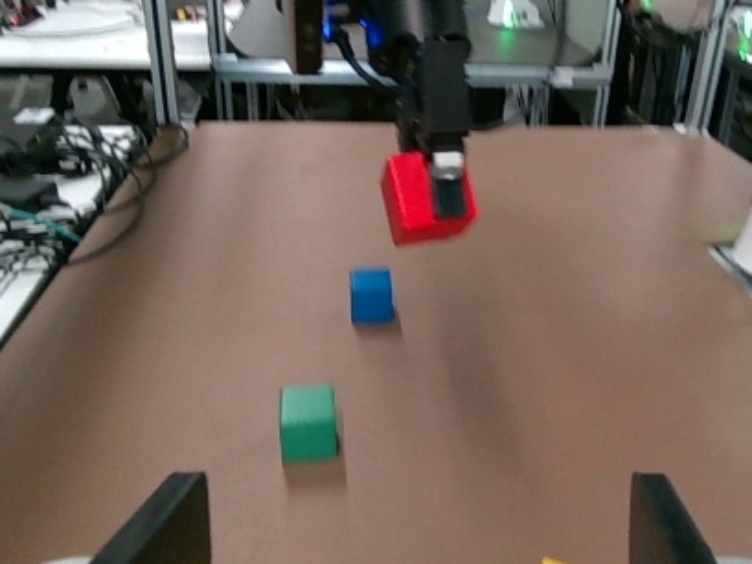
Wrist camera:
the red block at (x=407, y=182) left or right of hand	Left.
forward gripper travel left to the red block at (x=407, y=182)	39.7 cm.
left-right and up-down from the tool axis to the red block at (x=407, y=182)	Left: 3.7 cm / up: 5.6 cm.
